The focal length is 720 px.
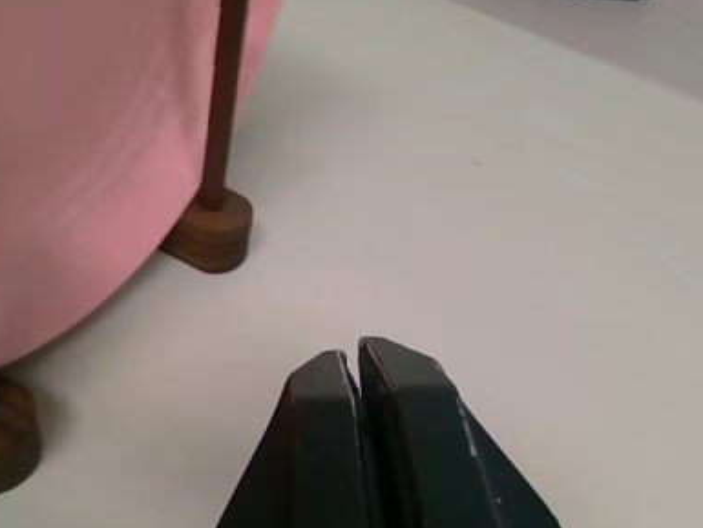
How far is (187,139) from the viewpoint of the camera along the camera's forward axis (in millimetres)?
222

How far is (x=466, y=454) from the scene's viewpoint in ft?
0.224

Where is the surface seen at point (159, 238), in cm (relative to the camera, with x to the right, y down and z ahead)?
(-5.8, -0.8, 21.4)

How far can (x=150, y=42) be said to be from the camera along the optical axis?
0.672ft

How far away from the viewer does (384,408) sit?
0.077 meters

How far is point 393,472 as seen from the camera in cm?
7.0

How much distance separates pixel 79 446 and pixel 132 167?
0.270ft

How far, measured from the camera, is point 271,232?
0.251 metres

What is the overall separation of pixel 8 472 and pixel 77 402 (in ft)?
0.092

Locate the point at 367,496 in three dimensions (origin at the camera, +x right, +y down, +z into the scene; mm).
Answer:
(2, 23, 69)

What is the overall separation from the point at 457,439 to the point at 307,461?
0.015 m

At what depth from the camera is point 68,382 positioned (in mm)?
186

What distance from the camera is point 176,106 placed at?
218mm

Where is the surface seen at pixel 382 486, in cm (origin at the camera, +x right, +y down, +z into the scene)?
(0.3, 2.3, 7.2)

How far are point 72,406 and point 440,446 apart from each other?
0.140 m

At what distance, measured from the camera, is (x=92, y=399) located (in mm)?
183
